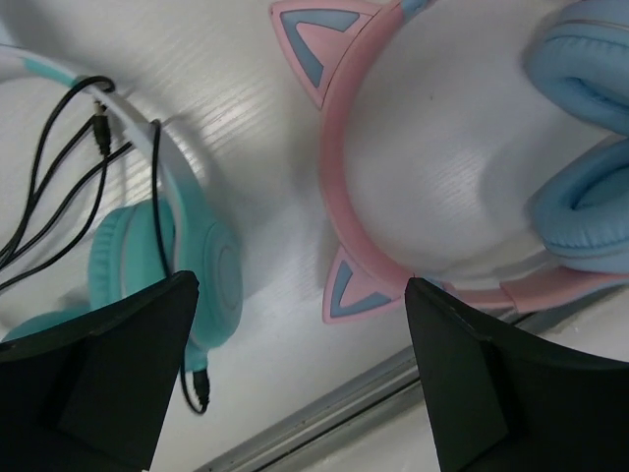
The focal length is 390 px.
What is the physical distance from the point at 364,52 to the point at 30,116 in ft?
0.582

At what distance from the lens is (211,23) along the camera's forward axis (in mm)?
197

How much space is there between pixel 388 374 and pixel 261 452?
0.378 ft

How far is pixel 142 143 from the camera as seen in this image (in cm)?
17.0

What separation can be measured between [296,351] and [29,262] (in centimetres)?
17.4

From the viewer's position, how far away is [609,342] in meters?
0.271

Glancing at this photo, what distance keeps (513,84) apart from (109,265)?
0.229 m

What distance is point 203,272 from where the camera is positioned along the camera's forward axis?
0.564 feet

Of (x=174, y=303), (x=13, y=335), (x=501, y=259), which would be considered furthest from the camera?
(x=501, y=259)

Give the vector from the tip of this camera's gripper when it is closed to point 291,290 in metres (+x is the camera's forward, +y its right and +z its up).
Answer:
(0.098, -0.009, -0.016)

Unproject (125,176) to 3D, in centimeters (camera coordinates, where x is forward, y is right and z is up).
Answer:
(21.3, -10.5, 3.5)

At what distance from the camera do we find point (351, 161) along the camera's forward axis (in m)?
0.224

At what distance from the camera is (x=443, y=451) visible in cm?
10.7

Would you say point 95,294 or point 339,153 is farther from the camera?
point 339,153

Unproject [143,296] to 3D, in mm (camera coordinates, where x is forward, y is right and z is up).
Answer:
(116, -51, -17)

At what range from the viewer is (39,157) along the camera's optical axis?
0.210m

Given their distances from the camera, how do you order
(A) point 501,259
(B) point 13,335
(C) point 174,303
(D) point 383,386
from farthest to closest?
(D) point 383,386 → (A) point 501,259 → (B) point 13,335 → (C) point 174,303

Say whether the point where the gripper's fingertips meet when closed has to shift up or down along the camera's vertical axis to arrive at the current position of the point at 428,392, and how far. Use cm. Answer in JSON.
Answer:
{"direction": "down", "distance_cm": 3.1}

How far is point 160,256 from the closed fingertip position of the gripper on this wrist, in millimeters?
62

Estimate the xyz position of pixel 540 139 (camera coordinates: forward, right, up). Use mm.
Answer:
(227, 134, 60)

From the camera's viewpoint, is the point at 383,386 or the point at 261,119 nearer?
the point at 261,119

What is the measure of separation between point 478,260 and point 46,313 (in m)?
0.263

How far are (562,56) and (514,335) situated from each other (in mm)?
151

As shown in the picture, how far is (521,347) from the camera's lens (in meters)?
0.078

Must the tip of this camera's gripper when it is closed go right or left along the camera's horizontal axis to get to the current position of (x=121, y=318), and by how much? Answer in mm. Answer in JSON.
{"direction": "left", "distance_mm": 43}

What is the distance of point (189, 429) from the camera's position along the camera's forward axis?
0.278 meters

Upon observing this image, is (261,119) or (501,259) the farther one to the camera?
(501,259)
